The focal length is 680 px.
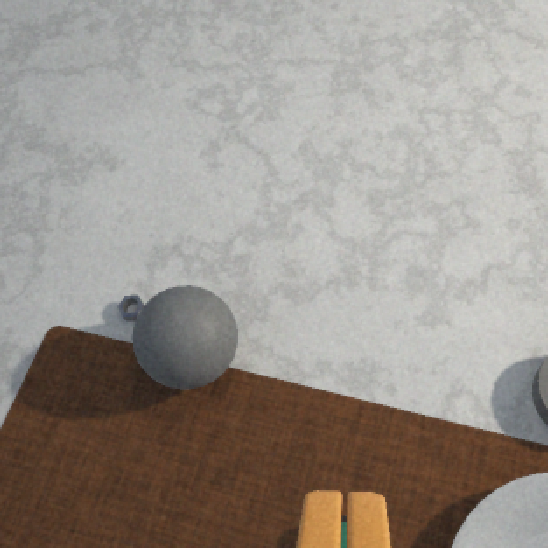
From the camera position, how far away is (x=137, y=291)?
19.28 inches

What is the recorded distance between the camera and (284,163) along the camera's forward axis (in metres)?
0.525

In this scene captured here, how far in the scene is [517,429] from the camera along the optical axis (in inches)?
16.20

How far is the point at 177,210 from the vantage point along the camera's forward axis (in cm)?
51.7

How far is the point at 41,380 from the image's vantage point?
46.7 cm

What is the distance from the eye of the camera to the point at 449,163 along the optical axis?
19.94 inches

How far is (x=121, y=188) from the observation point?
1.747 feet

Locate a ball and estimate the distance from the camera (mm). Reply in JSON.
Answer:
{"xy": [184, 337], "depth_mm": 400}

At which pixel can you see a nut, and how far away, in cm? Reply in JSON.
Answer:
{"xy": [126, 303], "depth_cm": 48.1}

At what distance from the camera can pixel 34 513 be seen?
0.428 metres
